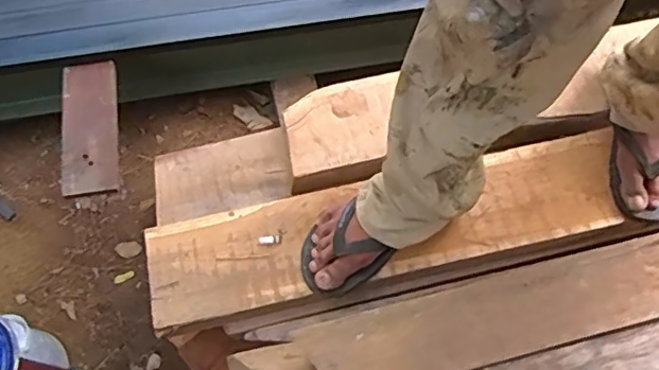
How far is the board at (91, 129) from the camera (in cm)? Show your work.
Edge pixels: (86, 64), (91, 194)
Physical size ≈ 21.6 cm
Size in pixels = sqrt((91 - 86)^2 + (194 - 64)^2) = 130 px
Focal length ≈ 600 px
Distance = focal length * physical size / size in pixels = 600 * 21.6 / 130 = 99.7 cm
